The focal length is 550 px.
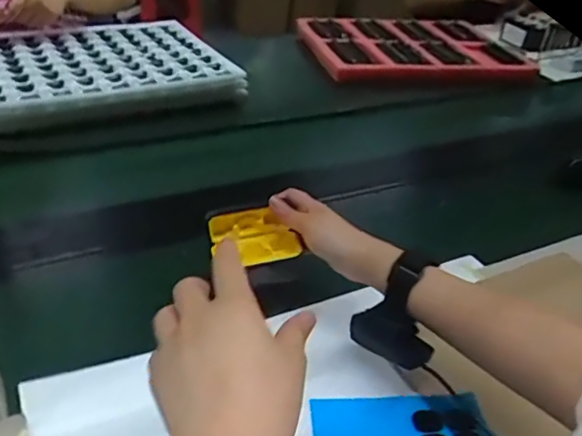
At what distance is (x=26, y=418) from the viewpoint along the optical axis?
42.7 centimetres

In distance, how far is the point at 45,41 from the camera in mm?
1035

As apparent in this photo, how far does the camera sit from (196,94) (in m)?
0.914

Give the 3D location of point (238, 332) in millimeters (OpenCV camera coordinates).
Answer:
(-24, 51, 246)

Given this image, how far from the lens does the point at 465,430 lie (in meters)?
0.460

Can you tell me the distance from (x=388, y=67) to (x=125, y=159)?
54.2 cm

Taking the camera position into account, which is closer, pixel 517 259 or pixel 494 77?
pixel 517 259

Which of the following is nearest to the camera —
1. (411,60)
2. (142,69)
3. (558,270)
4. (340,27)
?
(558,270)

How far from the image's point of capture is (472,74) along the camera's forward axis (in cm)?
109.8

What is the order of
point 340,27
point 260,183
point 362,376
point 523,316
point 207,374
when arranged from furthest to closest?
point 340,27
point 260,183
point 362,376
point 523,316
point 207,374

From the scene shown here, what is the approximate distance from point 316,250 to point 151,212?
268 mm

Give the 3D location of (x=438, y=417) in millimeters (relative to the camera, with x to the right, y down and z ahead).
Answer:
(126, 171, 471)

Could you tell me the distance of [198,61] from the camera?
0.995 metres

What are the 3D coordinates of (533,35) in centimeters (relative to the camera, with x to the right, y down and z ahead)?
(57.5, -43.2, 130.1)

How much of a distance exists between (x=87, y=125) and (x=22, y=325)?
315mm

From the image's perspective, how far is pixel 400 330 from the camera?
1.522 feet

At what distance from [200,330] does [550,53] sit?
4.107ft

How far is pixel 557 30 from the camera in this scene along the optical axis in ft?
4.267

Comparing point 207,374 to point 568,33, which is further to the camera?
point 568,33

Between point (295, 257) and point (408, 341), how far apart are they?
0.127 m

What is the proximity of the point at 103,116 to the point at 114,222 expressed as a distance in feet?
0.939

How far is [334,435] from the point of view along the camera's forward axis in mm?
449

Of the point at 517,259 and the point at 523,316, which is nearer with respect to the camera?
the point at 523,316
